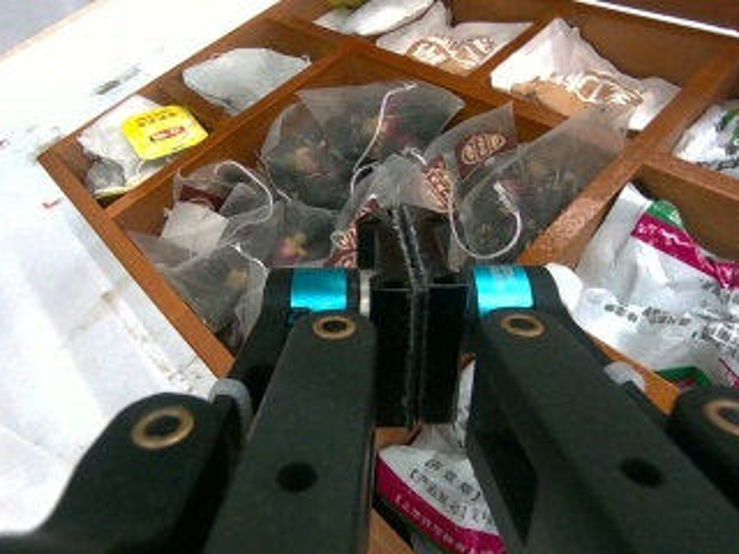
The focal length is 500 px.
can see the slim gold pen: No.
distance between pixel [245, 370] and pixel [590, 105] (cm): 14.7
the yellow-tagged bag distance to camera (cm): 20.1
